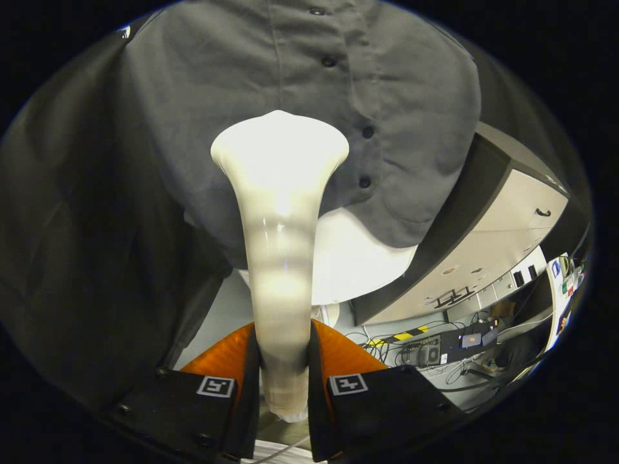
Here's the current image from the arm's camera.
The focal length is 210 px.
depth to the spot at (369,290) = 0.43 meters
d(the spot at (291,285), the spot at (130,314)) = 1.02 meters
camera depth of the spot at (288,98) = 0.17 meters
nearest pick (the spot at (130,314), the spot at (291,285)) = The spot at (291,285)
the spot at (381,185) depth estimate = 0.26 meters
